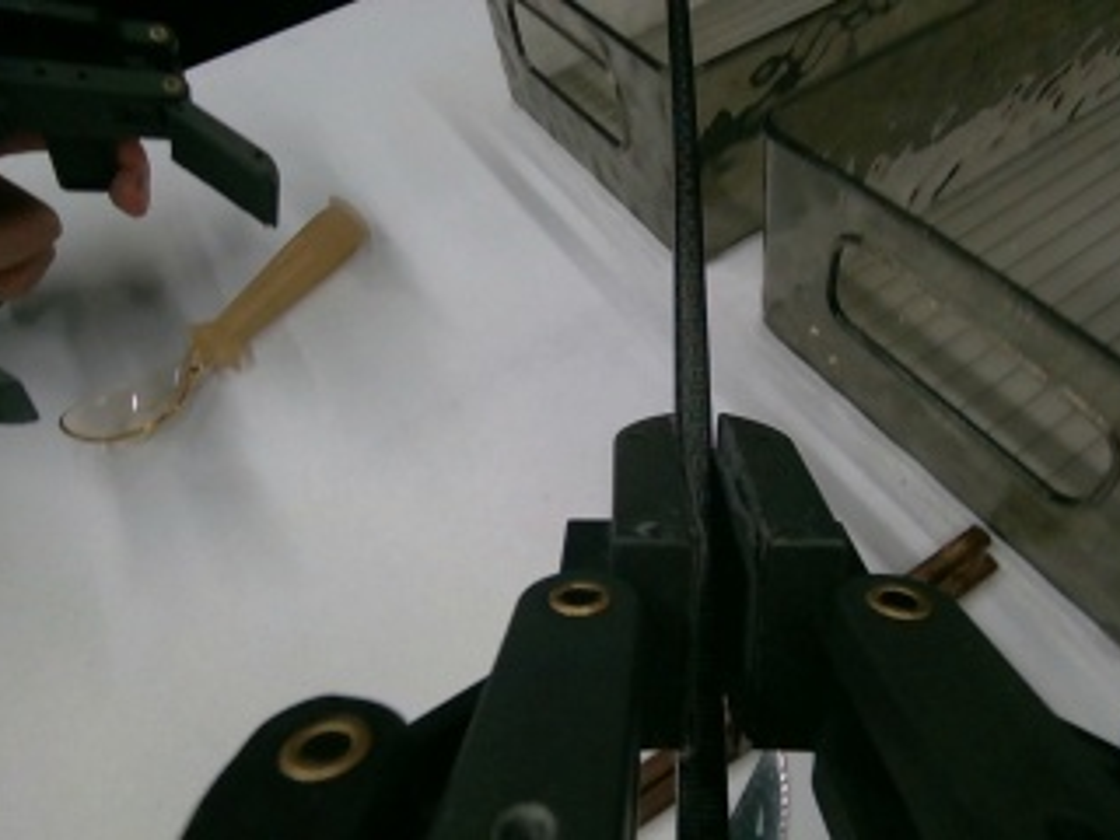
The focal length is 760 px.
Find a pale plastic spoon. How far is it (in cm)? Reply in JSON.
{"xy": [208, 344], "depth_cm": 27.4}
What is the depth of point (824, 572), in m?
0.072
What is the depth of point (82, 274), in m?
0.325
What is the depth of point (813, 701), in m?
0.074
